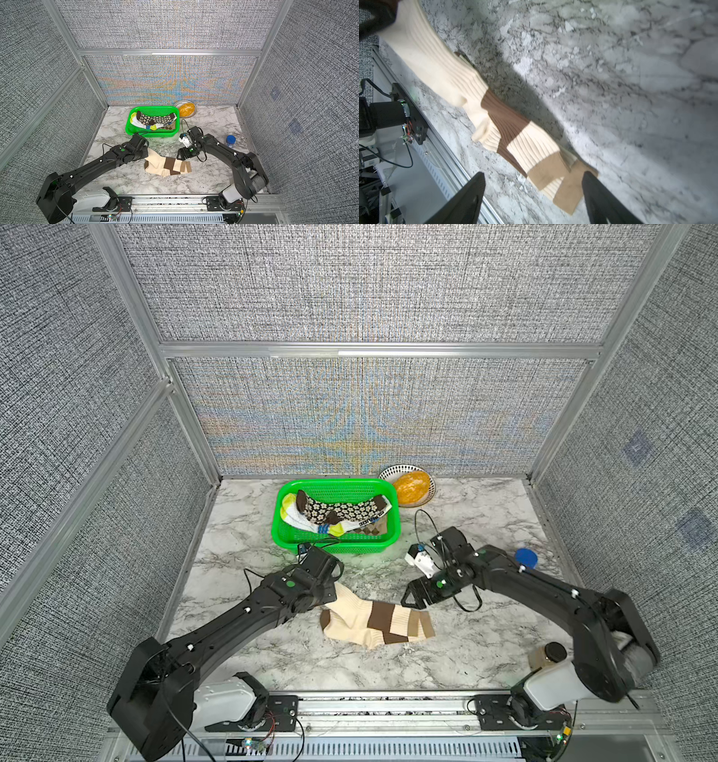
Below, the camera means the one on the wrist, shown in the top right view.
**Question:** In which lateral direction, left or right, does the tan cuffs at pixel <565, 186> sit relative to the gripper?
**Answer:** Right.

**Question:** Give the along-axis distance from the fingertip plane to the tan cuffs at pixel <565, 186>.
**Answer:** Around 0.04 m.

